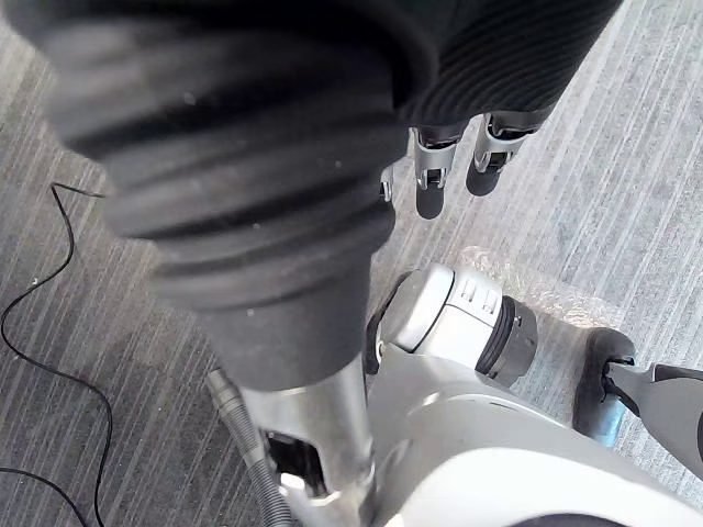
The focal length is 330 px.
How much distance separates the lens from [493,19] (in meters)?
0.065

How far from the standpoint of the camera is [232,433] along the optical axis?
621 mm

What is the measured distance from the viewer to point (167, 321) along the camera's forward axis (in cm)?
62.0

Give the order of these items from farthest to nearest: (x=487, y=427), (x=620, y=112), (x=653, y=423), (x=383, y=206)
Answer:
(x=620, y=112) → (x=653, y=423) → (x=487, y=427) → (x=383, y=206)

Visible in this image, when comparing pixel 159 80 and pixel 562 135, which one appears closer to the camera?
pixel 159 80

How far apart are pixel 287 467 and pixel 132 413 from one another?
710 mm

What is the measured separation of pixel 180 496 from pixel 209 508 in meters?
0.059

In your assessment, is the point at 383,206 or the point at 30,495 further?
the point at 30,495

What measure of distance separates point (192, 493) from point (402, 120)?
2.556 feet

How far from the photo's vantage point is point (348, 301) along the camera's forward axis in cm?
6.2

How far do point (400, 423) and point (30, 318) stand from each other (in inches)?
30.85

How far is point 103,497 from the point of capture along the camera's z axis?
63.6 cm

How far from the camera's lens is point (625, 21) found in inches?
22.42

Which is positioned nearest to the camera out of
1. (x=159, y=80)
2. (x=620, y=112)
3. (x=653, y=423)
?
(x=159, y=80)

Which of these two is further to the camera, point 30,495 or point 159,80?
point 30,495

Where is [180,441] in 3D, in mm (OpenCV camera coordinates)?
(-308, 312, 628)

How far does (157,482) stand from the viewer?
632mm

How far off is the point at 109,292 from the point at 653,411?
86.3 cm

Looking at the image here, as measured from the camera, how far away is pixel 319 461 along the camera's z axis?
7.4 centimetres

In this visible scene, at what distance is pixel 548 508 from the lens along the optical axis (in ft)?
0.298

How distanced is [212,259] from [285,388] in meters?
0.029

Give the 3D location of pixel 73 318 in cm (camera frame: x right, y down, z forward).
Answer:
(-51.2, 7.8, 62.5)

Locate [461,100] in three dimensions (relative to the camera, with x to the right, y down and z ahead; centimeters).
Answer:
(3.1, -4.7, 8.7)
